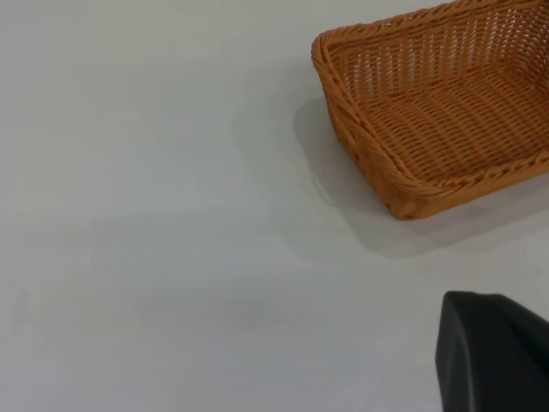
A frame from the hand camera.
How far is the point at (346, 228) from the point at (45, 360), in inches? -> 10.1 inches
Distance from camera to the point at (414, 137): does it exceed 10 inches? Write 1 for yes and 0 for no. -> 1
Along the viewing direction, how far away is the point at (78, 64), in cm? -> 54.9 centimeters
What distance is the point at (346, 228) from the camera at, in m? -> 0.459 meters
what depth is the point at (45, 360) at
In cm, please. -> 38.3 centimeters
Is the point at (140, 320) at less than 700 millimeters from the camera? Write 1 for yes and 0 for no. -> 1
